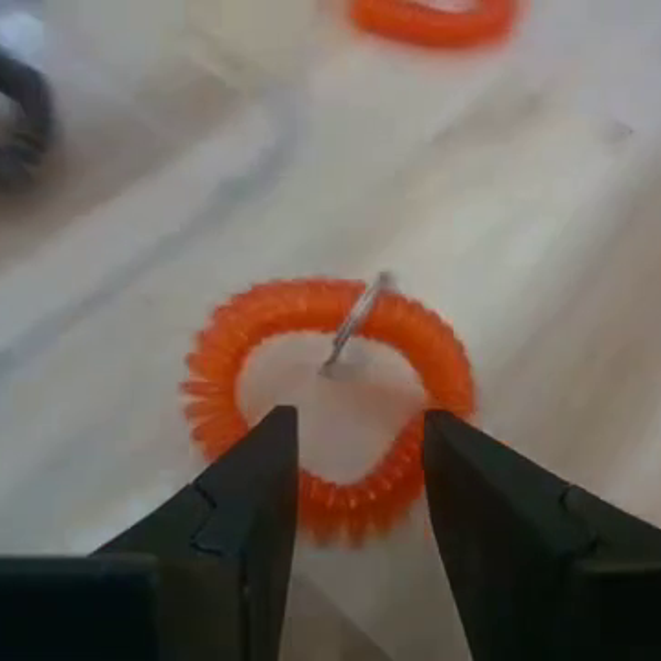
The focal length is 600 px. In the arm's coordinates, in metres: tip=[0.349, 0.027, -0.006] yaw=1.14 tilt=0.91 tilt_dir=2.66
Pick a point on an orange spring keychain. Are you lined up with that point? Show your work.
Orange spring keychain: pixel (325, 397)
Spot straight below the gripper: (363, 445)
Gap right in the picture: about -0.007 m
Gap up in the picture: about 0.010 m
Picture right, in the arm's axes = (cos(yaw), sin(yaw)) = (cos(1.14), sin(1.14)) = (0.418, 0.909)
Picture up, in the arm's axes = (-sin(yaw), cos(yaw)) = (-0.909, 0.418)
Move = gap right * picture right + gap up * picture up = -0.007 * (0.418, 0.909) + 0.010 * (-0.909, 0.418) = (-0.012, -0.002) m
Target = tip + move = (0.349, 0.027) + (-0.012, -0.002) = (0.337, 0.025) m
Length of the move = sqrt((-0.012)^2 + (-0.002)^2) = 0.012 m
Lined up (within 0.02 m)? 0.012 < 0.02, so yes
